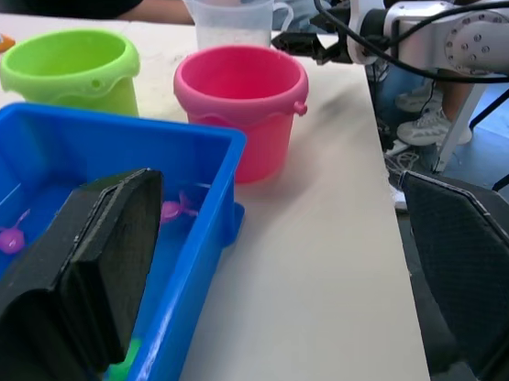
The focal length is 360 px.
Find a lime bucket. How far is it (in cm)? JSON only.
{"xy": [99, 81], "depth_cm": 30.9}
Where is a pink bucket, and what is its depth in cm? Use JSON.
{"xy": [249, 90], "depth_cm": 38.9}
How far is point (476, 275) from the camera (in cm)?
6.9
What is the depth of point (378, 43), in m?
0.367
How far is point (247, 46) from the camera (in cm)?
36.6
